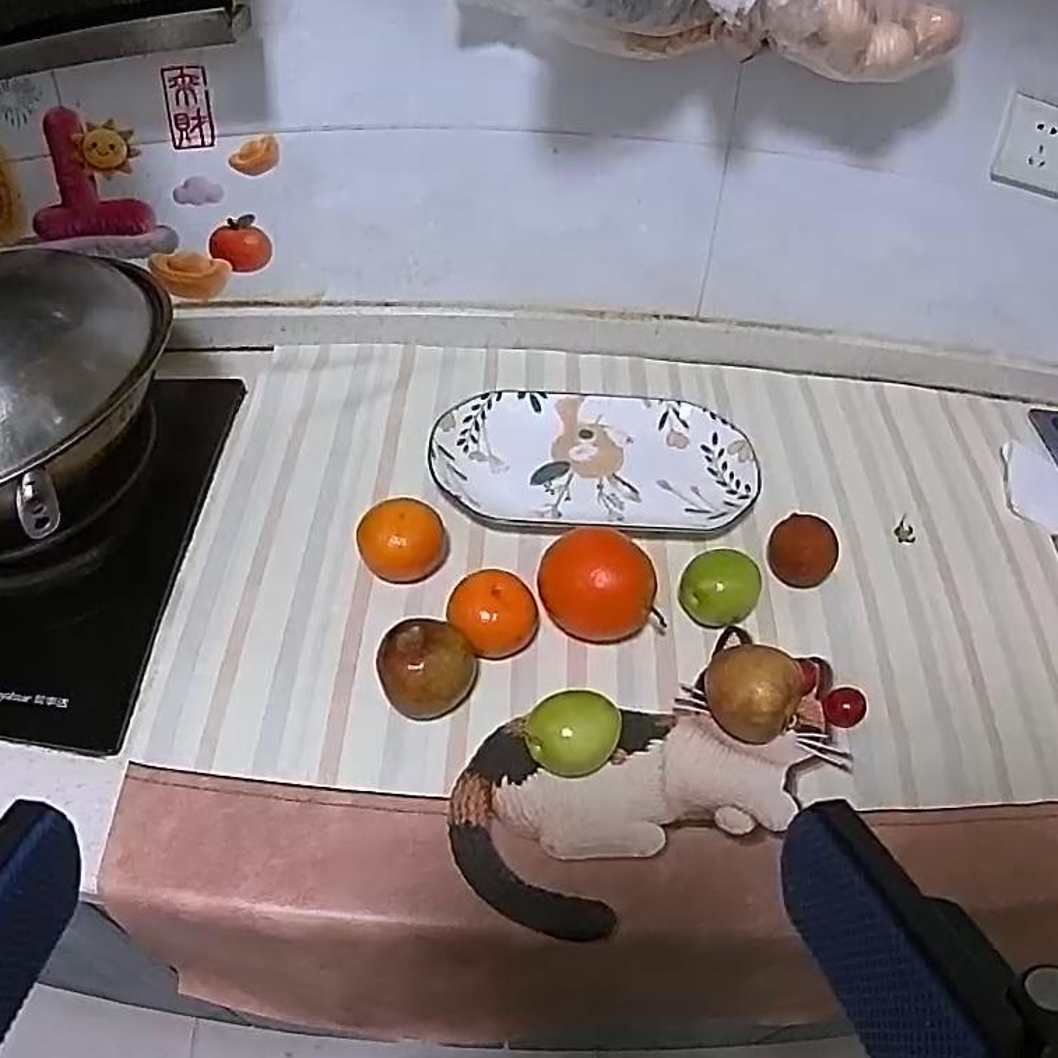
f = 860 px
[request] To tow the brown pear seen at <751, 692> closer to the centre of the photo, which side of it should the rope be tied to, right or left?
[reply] left
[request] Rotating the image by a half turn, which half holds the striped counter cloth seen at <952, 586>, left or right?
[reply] left
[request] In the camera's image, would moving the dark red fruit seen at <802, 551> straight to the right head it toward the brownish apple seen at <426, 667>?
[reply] no
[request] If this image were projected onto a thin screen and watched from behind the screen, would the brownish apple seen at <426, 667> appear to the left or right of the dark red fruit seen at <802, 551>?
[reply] right
